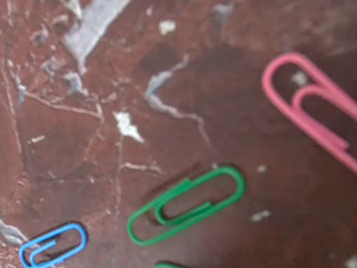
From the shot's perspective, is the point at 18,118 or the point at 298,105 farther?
the point at 18,118

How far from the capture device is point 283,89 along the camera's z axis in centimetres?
7.4

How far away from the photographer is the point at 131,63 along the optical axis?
0.085 meters

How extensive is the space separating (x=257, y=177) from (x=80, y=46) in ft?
0.165

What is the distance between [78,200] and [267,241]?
0.158ft

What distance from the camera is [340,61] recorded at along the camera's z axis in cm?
7.1

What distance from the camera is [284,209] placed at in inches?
2.98

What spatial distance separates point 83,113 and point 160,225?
0.033 m

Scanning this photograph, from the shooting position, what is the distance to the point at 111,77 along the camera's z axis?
0.087 meters

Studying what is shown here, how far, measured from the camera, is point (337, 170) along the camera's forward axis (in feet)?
0.236

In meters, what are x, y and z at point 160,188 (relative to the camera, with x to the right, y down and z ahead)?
(-0.005, 0.012, 0.085)

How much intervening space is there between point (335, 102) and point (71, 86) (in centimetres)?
5.8

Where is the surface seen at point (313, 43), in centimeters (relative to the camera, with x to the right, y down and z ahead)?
(2.2, -1.4, 7.2)

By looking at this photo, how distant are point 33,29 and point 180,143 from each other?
4.9 centimetres

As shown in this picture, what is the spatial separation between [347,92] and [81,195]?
6.3 cm

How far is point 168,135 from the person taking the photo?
8.3cm

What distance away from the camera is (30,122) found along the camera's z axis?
0.098 m

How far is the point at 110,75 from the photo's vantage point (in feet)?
0.287

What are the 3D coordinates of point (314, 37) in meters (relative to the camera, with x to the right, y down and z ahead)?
(0.022, -0.015, 0.072)
